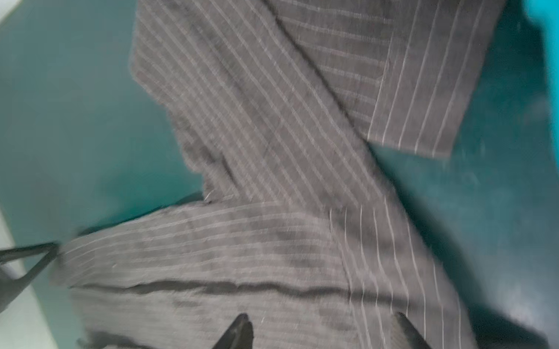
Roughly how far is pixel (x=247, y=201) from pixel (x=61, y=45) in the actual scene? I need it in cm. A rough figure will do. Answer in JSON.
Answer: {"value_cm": 32}
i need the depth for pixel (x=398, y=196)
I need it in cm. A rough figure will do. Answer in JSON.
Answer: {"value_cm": 18}
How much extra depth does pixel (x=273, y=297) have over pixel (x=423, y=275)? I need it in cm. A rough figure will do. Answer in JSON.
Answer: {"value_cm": 8}
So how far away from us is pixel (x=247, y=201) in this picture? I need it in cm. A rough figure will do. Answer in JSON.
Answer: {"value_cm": 24}
